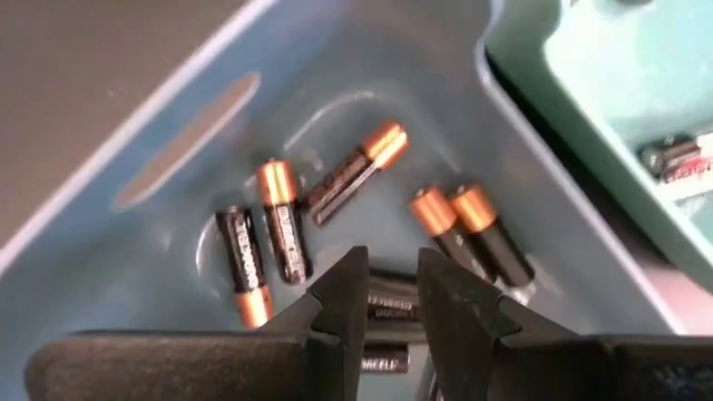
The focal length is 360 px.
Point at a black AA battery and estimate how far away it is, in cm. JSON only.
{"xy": [384, 357], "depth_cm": 15.1}
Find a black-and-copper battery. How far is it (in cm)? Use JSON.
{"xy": [275, 179], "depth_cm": 13.4}
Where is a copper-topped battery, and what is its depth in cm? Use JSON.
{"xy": [374, 155], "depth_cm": 13.6}
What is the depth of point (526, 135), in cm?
9.9
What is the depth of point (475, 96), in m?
0.10
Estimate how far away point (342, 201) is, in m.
0.14
